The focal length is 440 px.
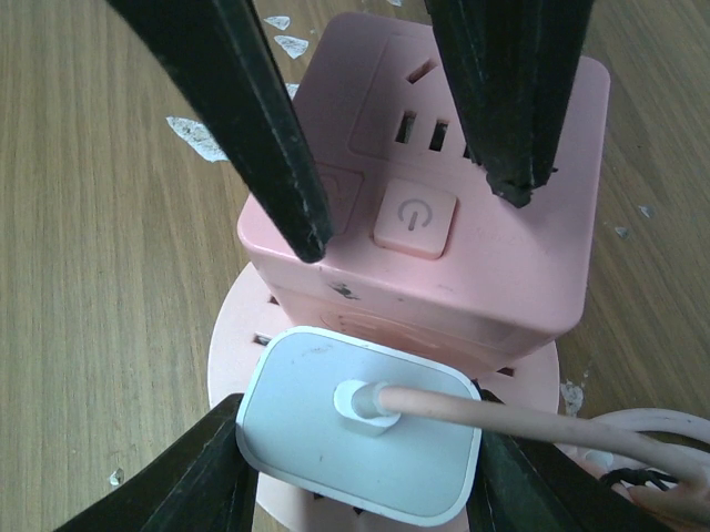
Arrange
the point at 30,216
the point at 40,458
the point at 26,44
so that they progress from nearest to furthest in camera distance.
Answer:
the point at 40,458
the point at 30,216
the point at 26,44

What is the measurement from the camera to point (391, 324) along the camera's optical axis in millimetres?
88

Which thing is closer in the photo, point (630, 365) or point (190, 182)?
point (630, 365)

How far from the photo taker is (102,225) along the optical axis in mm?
172

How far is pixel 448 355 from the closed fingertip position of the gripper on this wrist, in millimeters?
24

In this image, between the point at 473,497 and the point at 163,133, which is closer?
the point at 473,497

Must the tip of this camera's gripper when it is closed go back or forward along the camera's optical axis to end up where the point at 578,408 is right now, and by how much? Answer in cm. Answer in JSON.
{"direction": "forward", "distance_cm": 5.0}

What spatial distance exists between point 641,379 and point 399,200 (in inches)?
5.06

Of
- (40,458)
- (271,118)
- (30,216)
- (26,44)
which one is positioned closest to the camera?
(271,118)

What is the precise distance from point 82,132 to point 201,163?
57mm

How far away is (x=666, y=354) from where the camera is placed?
152 mm

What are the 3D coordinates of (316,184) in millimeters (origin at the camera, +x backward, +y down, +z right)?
(-57, -11, -5)

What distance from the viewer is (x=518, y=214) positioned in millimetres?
73

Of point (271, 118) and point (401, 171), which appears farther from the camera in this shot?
point (401, 171)

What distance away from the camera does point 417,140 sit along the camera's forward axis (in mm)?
79

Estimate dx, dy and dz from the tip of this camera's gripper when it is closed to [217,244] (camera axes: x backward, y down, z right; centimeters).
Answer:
(-7.3, -4.2, -5.4)

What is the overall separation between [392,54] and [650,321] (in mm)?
137

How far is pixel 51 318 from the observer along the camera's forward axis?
6.24 inches

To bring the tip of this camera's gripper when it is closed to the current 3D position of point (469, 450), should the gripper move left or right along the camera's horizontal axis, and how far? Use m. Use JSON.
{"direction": "right", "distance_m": 0.019}

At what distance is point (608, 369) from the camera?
0.492ft

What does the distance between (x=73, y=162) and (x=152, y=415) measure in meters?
0.114

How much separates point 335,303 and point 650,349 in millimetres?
128

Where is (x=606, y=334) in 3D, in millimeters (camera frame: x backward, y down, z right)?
(-154, 24, 89)

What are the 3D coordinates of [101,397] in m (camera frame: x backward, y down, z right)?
(-0.149, 0.045, -0.088)

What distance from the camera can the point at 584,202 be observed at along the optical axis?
0.074m

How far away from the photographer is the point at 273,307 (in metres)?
0.130

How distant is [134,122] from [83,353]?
3.97 inches
